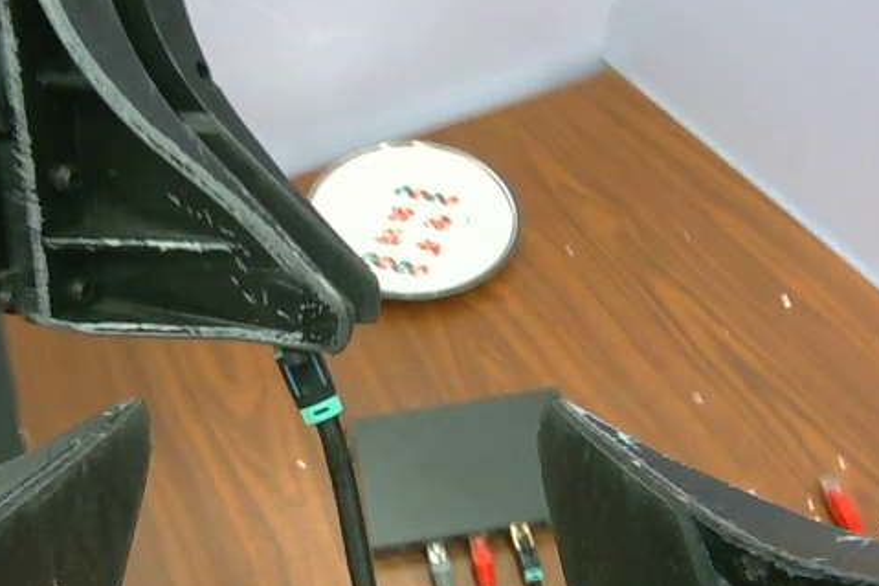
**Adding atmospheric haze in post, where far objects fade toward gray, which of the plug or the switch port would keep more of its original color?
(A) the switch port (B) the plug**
(B) the plug

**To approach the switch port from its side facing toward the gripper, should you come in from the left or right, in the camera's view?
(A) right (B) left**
(B) left

